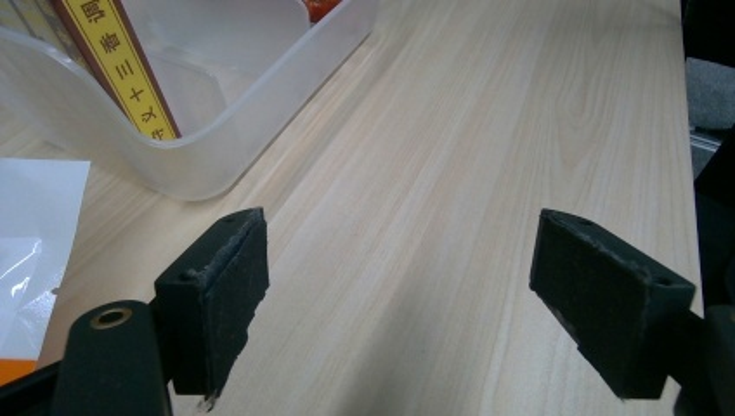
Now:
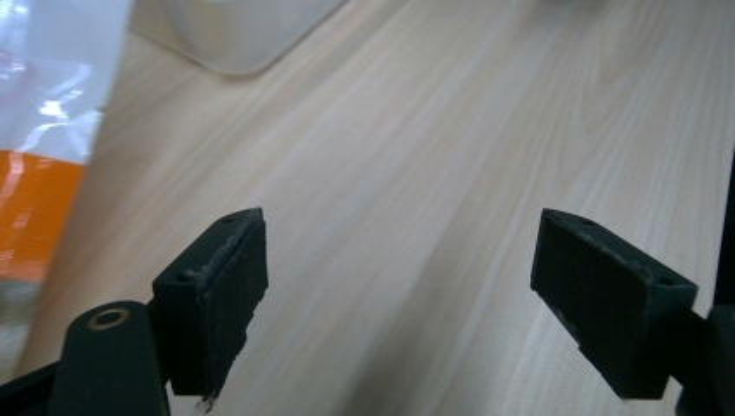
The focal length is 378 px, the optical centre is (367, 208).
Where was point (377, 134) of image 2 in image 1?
[350, 246]
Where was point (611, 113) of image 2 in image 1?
[577, 195]
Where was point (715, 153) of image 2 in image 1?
[680, 226]
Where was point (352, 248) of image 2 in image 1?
[337, 385]
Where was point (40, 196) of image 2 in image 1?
out of view
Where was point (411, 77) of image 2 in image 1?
[379, 178]
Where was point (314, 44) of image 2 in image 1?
[278, 152]
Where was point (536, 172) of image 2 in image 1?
[515, 269]
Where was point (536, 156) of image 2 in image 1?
[512, 251]
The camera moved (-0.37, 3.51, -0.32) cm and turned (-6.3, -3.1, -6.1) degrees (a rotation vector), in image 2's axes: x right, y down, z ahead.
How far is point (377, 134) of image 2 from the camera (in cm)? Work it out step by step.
Match in image 1: (350, 246)
Lens distortion: small
With the camera's turn undone = (350, 246) rotated by (6.3, 3.1, 6.1) degrees = (369, 203)
Shift in y = 203 - 134 = 69 px
Pixels from centre = 203 - 208 = -5 px
Depth = (focal length * move down - pixels from centre * move ahead) / shift = (378 * 3.51 - (-5) * (-0.32)) / 69 = (1326.78 - 1.6) / 69 = 1325.18 / 69 = 19.2 cm
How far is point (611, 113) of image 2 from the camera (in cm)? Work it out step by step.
Match in image 1: (577, 195)
Lens distortion: small
With the camera's turn undone = (577, 195) rotated by (6.3, 3.1, 6.1) degrees = (609, 177)
Shift in y = 177 - 113 = 64 px
Pixels from centre = 177 - 208 = -31 px
Depth = (focal length * move down - pixels from centre * move ahead) / shift = (378 * 3.51 - (-31) * (-0.32)) / 64 = (1326.78 - 9.92) / 64 = 1316.86 / 64 = 20.6 cm
